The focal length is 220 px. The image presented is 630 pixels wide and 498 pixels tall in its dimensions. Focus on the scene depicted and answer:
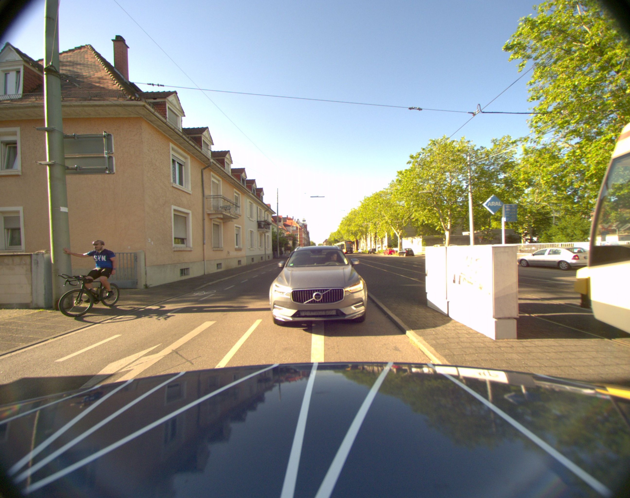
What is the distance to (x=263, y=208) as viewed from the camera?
29.3 metres

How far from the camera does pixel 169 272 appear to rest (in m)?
10.7

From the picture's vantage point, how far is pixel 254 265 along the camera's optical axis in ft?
76.6

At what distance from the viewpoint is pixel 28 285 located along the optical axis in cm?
578

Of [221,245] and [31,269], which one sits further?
[221,245]

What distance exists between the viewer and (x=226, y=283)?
1186 cm

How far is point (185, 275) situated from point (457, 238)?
154 feet

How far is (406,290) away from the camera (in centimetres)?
781

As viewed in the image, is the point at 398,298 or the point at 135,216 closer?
the point at 398,298

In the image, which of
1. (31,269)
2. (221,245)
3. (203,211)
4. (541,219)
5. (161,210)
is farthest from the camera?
(541,219)

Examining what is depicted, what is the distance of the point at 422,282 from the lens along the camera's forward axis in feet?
30.8

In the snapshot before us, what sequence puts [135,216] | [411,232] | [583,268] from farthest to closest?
[411,232] → [135,216] → [583,268]

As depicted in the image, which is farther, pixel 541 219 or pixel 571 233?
pixel 541 219

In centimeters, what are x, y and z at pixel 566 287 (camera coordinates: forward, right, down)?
(340, 385, 55)

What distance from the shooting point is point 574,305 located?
10.8 ft

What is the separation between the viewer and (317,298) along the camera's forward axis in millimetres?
3738

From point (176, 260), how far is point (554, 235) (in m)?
35.8

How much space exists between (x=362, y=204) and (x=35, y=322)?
60699 millimetres

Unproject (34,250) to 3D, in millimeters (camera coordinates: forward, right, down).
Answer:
(9278, -11826, -33)

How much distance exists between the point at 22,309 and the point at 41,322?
3.77 ft

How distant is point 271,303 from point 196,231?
1146cm

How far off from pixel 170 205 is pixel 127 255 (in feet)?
9.97

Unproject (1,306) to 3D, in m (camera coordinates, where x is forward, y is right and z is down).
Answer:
(5.80, -8.25, 1.43)
